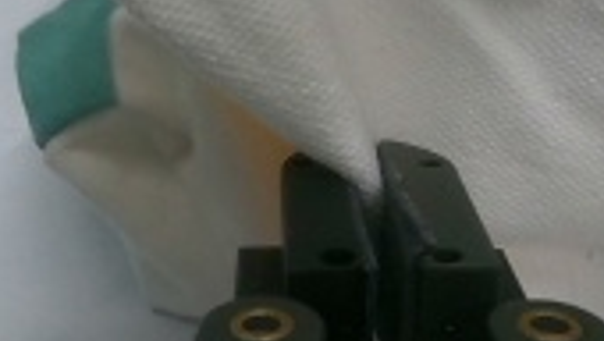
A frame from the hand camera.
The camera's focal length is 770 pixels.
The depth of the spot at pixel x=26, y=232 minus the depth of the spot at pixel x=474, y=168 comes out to 0.052 m.
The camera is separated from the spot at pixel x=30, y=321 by 0.161 m.
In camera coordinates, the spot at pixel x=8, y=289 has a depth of 0.165 m.
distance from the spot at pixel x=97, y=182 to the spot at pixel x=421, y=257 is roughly 0.077 m
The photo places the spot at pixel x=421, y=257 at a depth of 0.084 m.
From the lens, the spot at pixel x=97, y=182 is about 0.141 m away.
